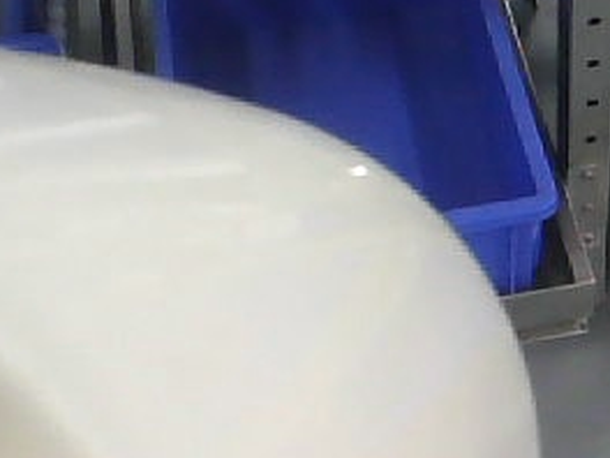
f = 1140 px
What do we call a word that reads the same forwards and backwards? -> It is called a palindrome.
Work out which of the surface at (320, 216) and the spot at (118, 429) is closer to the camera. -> The spot at (118, 429).
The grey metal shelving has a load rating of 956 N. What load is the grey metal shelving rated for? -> 956 N
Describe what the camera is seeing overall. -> A smooth, glossy white curved surface fills much of the foreground and hides part of the view. Behind it, something bright blue sits on grey metal shelving, with an upright full of holes at the right and a grey floor below.
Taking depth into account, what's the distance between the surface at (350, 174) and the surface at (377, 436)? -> Roughly 0.031 m.
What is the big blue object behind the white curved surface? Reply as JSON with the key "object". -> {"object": "plastic bin"}
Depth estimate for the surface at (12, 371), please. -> 0.076 m from the camera.
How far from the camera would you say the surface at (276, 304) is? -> It's roughly 0.092 m from the lens.
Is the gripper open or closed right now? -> Can't tell, no jaws clearly visible
